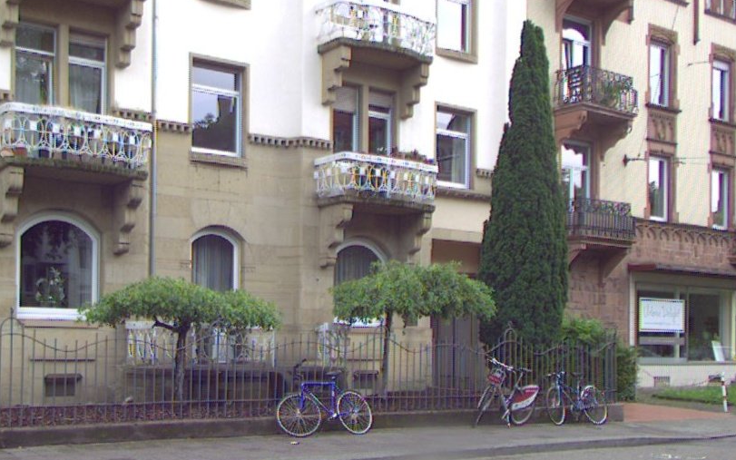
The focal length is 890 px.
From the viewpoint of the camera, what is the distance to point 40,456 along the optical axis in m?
9.56

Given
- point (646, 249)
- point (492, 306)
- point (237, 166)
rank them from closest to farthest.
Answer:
1. point (492, 306)
2. point (237, 166)
3. point (646, 249)

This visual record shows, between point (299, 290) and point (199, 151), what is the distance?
388 centimetres

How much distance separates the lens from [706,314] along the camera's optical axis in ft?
120

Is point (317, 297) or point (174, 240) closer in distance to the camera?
point (174, 240)

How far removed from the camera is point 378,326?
18138mm

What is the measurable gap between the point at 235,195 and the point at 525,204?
20.7ft

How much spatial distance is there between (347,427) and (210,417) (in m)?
2.28

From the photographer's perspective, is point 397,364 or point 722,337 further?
point 722,337

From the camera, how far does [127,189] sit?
55.9 feet

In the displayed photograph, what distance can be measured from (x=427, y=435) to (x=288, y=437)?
7.68 ft

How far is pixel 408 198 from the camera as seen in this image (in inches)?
855

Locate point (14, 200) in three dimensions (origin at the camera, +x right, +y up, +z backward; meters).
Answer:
(-6.68, 0.60, -16.27)

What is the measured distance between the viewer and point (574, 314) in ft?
81.4

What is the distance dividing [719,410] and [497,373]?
22.0 ft

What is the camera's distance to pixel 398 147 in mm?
23055

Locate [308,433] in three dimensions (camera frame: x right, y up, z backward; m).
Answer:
(-0.85, -2.78, -12.67)

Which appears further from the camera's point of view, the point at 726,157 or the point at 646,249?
the point at 726,157

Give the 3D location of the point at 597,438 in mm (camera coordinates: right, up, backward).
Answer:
(3536, -3178, -14761)

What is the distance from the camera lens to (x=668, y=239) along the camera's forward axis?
31183 millimetres

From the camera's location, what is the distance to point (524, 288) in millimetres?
17741

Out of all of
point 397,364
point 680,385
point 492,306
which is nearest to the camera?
point 492,306

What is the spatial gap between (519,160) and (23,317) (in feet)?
32.6
